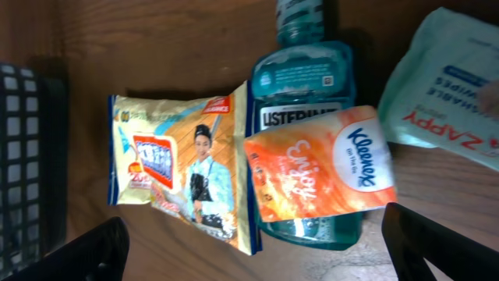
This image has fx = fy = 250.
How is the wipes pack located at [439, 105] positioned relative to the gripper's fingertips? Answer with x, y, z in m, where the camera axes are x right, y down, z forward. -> (0.093, -0.051, 0.026)
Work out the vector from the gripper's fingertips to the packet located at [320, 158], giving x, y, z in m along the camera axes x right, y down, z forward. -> (0.037, -0.025, 0.034)
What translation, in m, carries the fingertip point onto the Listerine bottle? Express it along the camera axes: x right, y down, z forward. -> (0.034, -0.072, 0.060)
